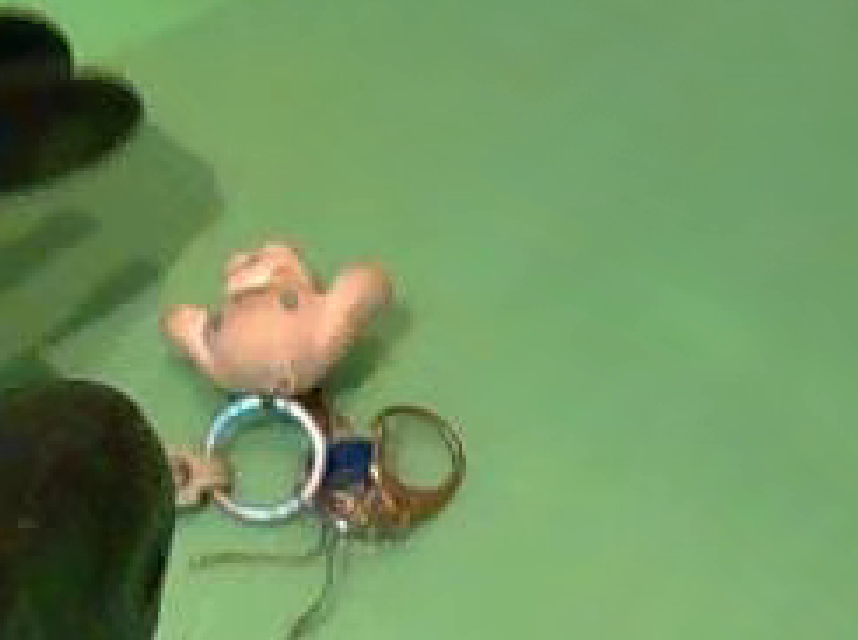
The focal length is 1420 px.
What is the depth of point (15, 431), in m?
0.087
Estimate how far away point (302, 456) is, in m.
0.320
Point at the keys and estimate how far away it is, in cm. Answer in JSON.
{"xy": [313, 459], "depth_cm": 31.3}
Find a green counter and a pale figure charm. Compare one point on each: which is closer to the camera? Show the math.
Green counter: pixel (845, 323), depth ≈ 35.6 cm
Pale figure charm: pixel (271, 316), depth ≈ 31.3 cm
Compare the depths: 31.3 < 35.6
Closer to the camera: pale figure charm
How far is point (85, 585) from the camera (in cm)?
8.4
